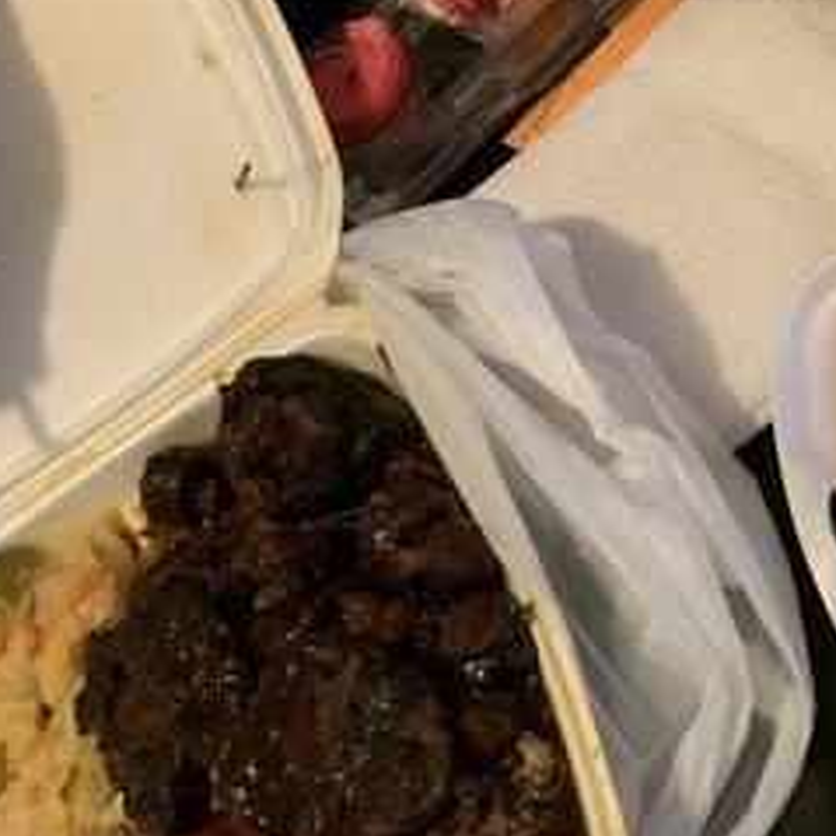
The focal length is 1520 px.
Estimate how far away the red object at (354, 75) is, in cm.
55.0
